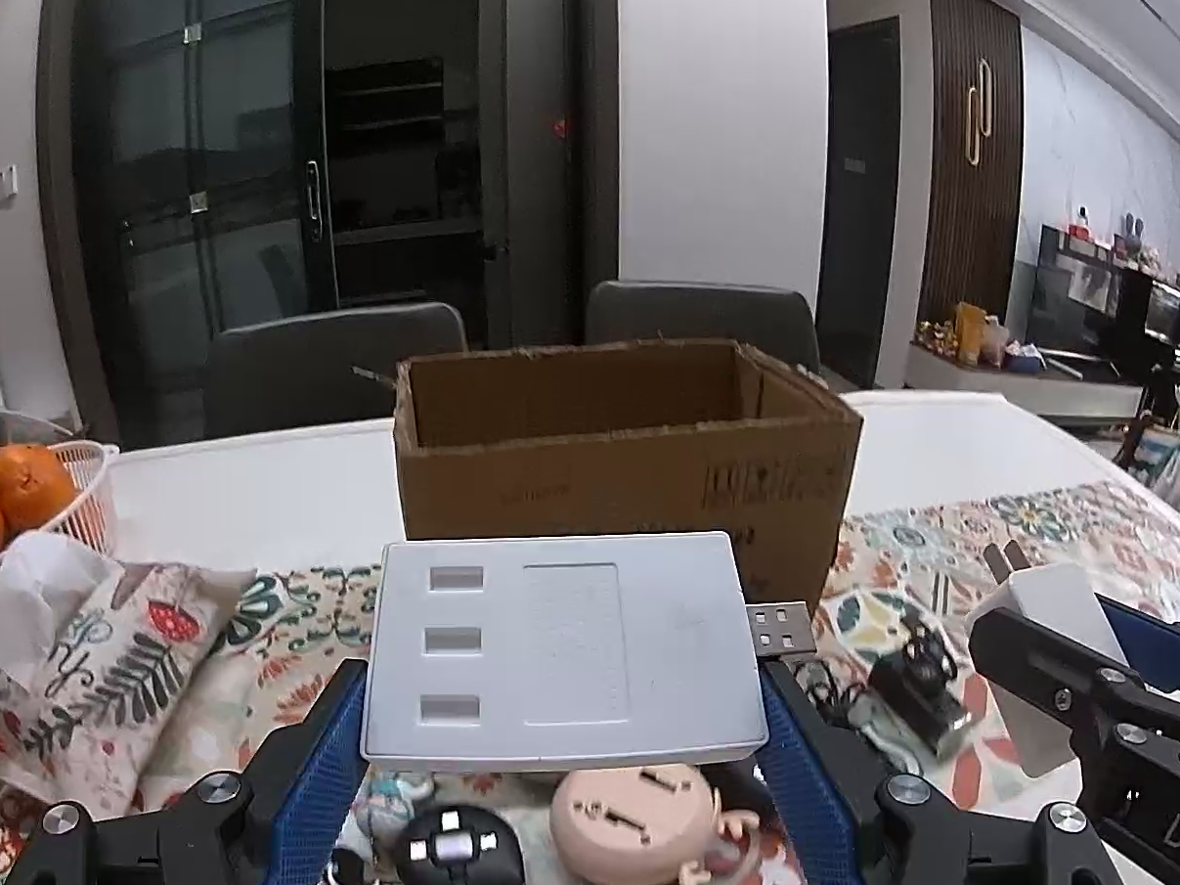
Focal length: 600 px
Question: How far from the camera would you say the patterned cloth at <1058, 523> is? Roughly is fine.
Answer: 46cm

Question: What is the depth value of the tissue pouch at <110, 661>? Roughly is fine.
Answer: 25cm

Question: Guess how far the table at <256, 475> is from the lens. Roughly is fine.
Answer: 56cm

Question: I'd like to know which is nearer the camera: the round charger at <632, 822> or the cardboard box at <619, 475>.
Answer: the round charger

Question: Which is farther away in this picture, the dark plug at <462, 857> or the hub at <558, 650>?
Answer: the dark plug

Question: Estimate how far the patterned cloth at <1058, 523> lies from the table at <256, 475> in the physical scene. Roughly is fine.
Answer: 82cm

